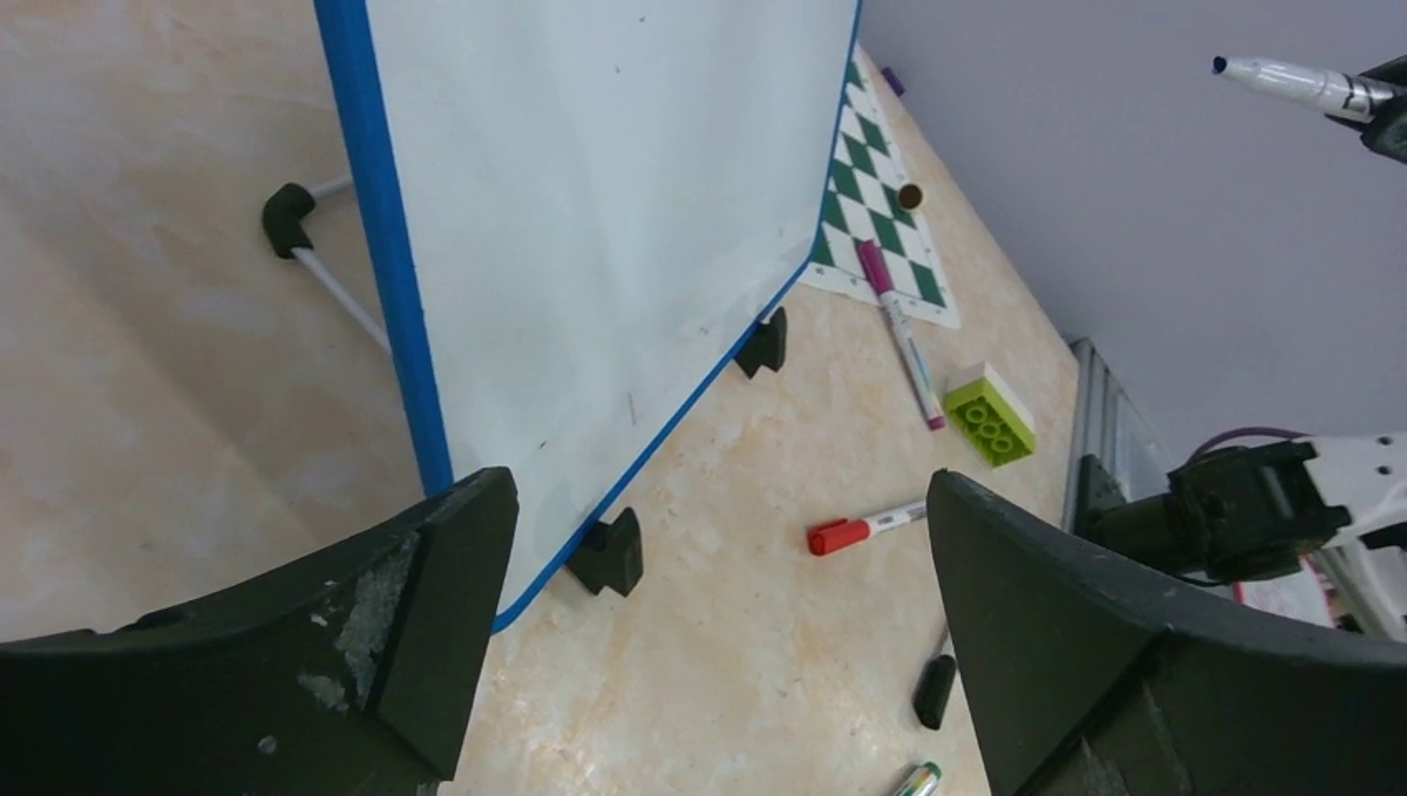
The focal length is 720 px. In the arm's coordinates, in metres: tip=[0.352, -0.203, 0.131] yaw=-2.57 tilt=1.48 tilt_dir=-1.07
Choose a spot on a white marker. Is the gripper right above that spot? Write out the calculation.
White marker: at (1341, 95)
Going straight down, the gripper lands at: (481, 619)
Error right in the image ≈ 0.119 m
Error up in the image ≈ 0.110 m
Image right, in the arm's axes = (cos(yaw), sin(yaw)) = (cos(-2.57), sin(-2.57)) = (-0.841, -0.541)
Image up, in the arm's axes = (-sin(yaw), cos(yaw)) = (0.541, -0.841)
Move = error right × image right + error up × image up = 0.119 × (-0.841, -0.541) + 0.110 × (0.541, -0.841) = (-0.041, -0.157) m
Goal = tip + move = (0.352, -0.203) + (-0.041, -0.157) = (0.311, -0.360) m
Distance to move = √((-0.041)² + (-0.157)²) = 0.162 m
Lined up (within 0.02 m)? 0.162 ≥ 0.02, so no
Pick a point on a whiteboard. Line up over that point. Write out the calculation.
Whiteboard: at (588, 140)
Going straight down, the gripper lands at: (481, 619)
Error right in the image ≈ -0.041 m (as if seen from straight overhead; perspective puts the point's pixel right of the landing spot)
Error up in the image ≈ 0.078 m
Image right, in the arm's axes = (cos(yaw), sin(yaw)) = (cos(-2.57), sin(-2.57)) = (-0.841, -0.541)
Image up, in the arm's axes = (-sin(yaw), cos(yaw)) = (0.541, -0.841)
Move = error right × image right + error up × image up = -0.041 × (-0.841, -0.541) + 0.078 × (0.541, -0.841) = (0.077, -0.043) m
Goal = tip + move = (0.352, -0.203) + (0.077, -0.043) = (0.429, -0.246) m
Distance to move = √(0.077² + (-0.043)²) = 0.088 m
Lined up already (within 0.02 m)? 0.088 ≥ 0.02, so no
